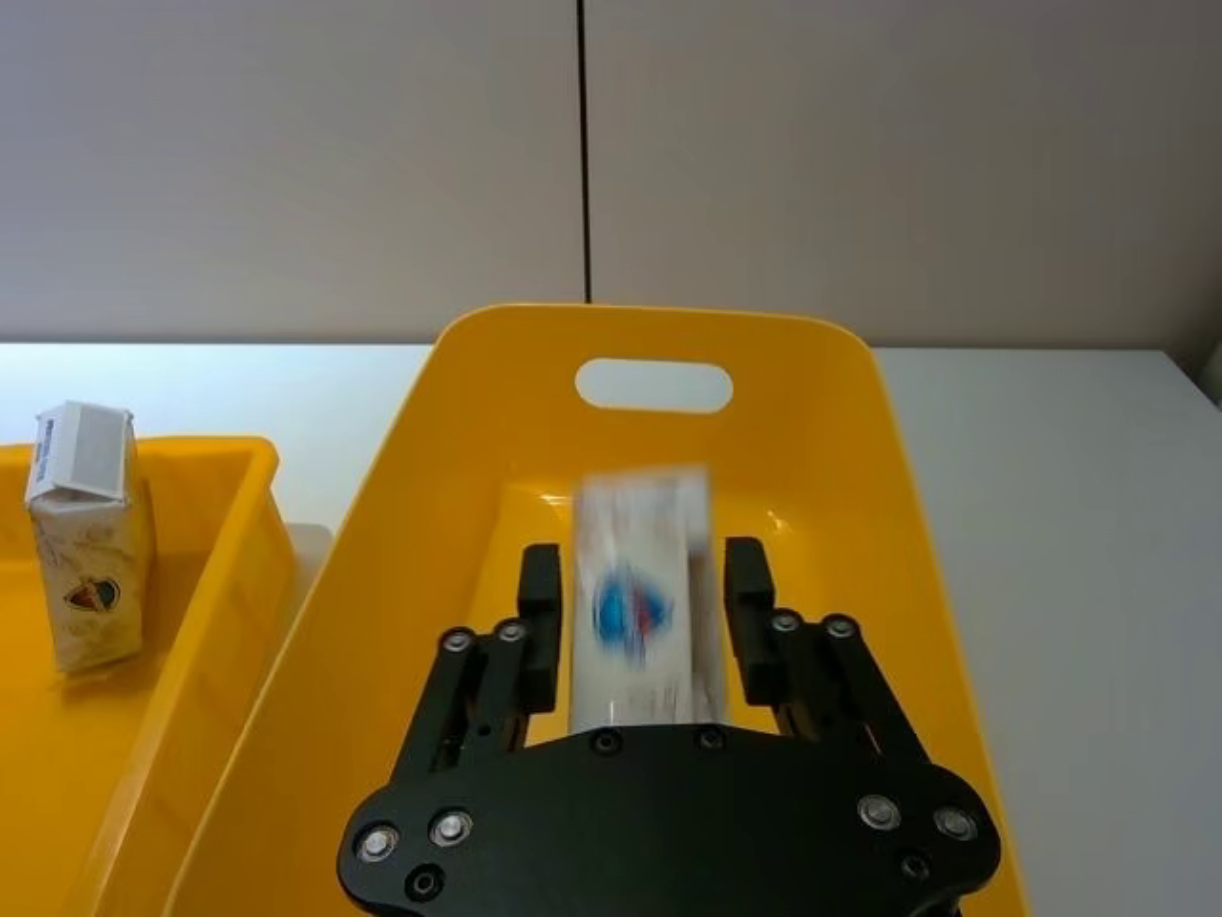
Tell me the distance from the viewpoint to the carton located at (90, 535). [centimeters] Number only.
29.5

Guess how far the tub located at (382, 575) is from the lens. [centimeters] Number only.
28.5

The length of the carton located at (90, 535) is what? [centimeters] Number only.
11.9

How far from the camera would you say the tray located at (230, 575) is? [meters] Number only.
0.306

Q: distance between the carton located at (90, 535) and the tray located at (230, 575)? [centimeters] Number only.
5.4

